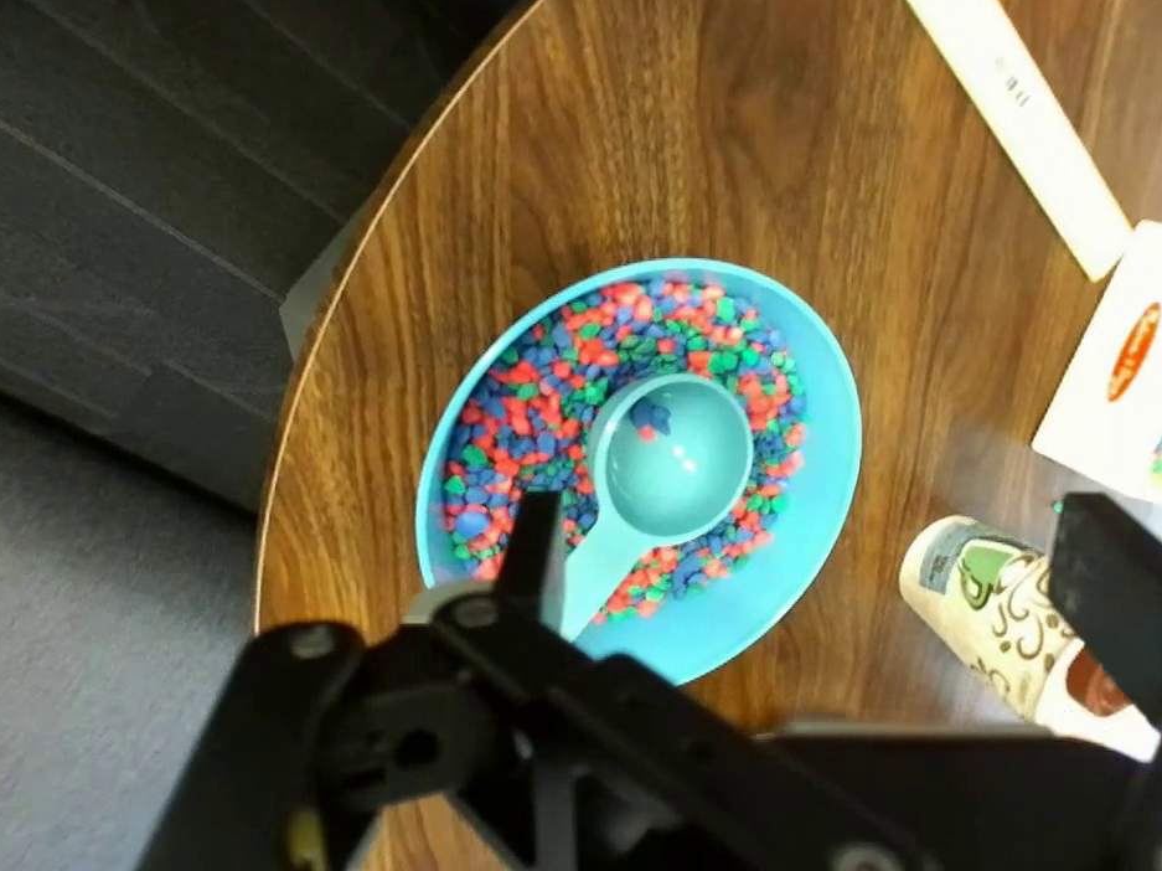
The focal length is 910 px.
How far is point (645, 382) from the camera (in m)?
0.324
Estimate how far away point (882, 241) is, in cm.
41.0
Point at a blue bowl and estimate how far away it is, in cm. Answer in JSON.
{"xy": [702, 627], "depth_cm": 38.3}
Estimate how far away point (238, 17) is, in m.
1.156
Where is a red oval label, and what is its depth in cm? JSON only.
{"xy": [1137, 345], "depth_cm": 46.0}
